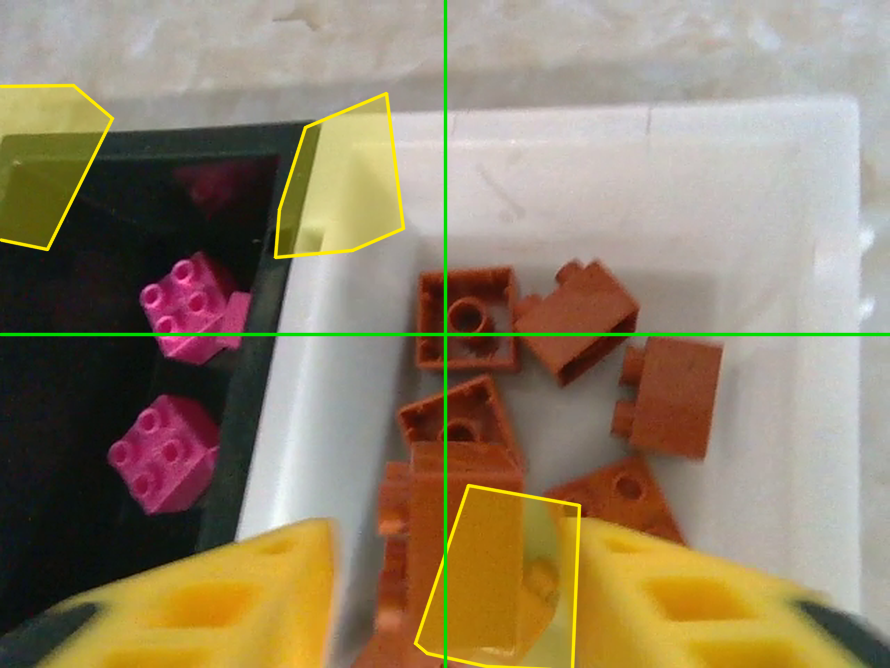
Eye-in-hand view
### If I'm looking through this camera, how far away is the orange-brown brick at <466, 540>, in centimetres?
8.6 centimetres

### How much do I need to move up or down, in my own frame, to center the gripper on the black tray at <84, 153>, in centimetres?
5.2 centimetres up

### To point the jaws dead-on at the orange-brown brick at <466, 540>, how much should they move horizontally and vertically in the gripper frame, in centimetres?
0.3 centimetres to the right; 0.7 centimetres up

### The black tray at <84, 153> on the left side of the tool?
Yes

